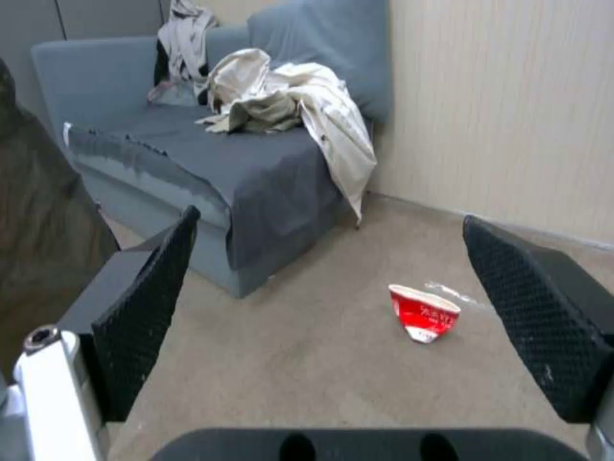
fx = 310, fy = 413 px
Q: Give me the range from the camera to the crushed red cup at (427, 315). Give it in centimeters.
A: About 71.2 centimeters.
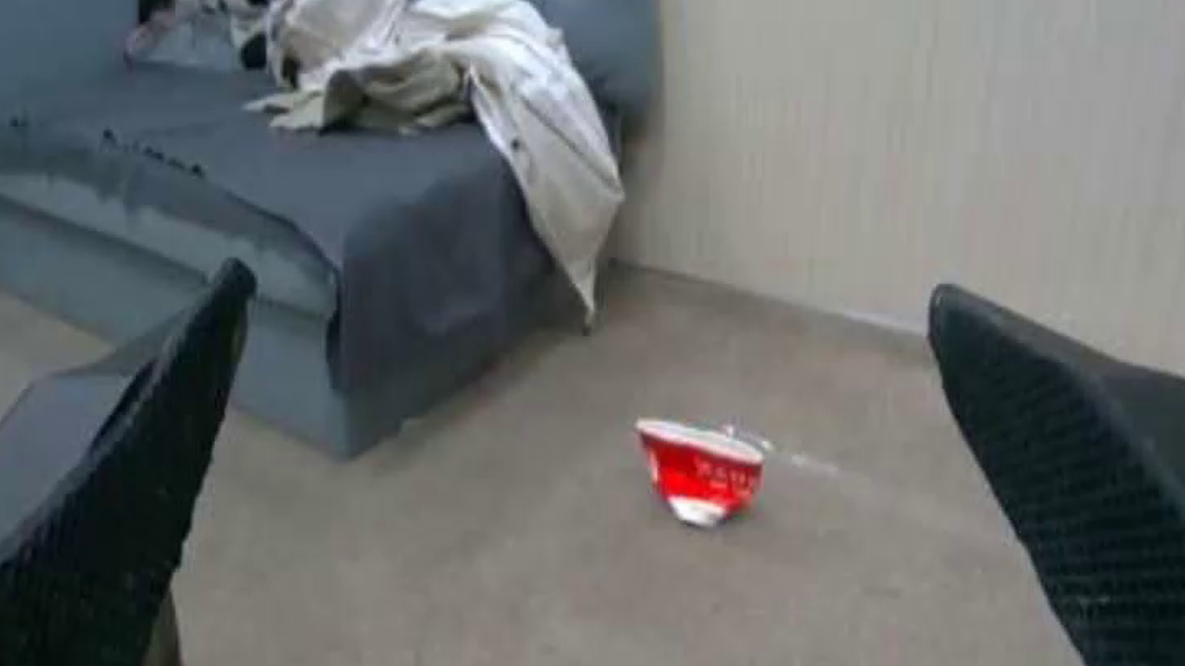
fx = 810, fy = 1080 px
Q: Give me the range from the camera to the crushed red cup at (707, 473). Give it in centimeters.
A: About 98.5 centimeters.
